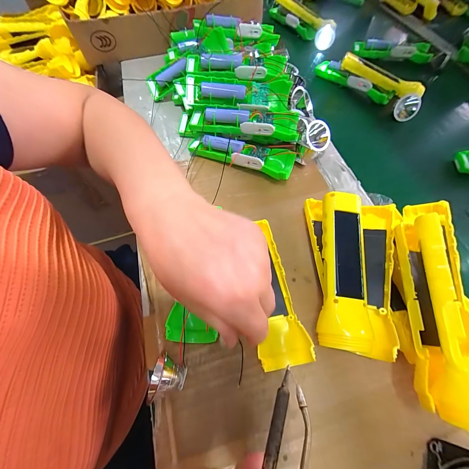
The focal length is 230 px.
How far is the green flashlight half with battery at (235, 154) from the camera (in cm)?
34.9
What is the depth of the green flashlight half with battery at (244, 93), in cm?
35.0
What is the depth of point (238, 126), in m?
0.335
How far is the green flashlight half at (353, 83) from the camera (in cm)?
46.0
